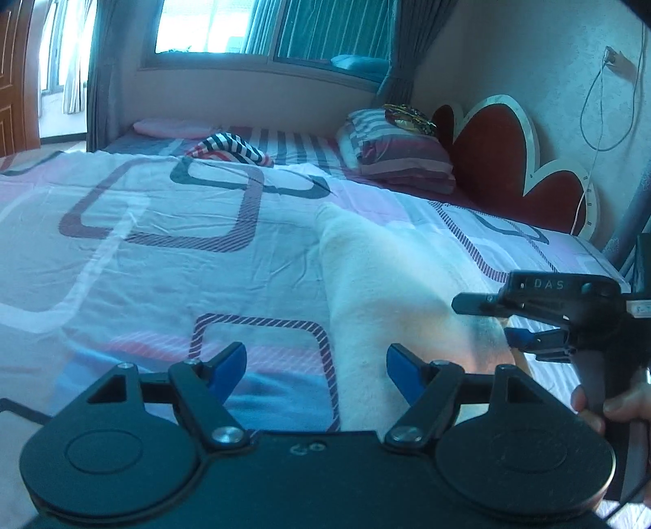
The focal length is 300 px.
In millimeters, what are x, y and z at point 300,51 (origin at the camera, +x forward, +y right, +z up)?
(1926, -144, 1786)

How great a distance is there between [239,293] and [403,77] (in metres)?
1.956

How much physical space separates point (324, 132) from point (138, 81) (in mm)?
1321

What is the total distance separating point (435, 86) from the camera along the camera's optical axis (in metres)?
1.652

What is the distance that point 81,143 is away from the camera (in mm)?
2387

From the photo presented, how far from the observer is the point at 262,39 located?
1582 millimetres

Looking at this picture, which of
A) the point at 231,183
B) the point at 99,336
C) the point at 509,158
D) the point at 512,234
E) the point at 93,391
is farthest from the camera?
the point at 509,158

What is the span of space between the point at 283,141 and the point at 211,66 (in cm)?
72.8

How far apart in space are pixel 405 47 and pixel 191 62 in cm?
134.5

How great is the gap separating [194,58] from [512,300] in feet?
6.827

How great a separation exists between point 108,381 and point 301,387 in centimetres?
14.2

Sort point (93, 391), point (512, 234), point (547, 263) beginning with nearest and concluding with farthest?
point (93, 391) → point (547, 263) → point (512, 234)

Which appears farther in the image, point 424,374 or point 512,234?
point 512,234

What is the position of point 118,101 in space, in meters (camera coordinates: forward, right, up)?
(1.408, -1.304, 1.134)

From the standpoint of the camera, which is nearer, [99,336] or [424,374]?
[424,374]

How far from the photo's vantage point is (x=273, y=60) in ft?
5.067

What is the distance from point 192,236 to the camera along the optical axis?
12.00 inches

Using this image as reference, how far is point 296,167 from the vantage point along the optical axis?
117.1 cm

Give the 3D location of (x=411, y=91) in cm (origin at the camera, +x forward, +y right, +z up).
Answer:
(167.6, 62.4, 122.7)

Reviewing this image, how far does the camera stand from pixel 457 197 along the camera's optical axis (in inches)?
55.13

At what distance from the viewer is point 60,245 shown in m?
0.239

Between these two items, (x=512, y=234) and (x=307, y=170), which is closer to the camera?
(x=512, y=234)

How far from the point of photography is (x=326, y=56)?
197.4 centimetres
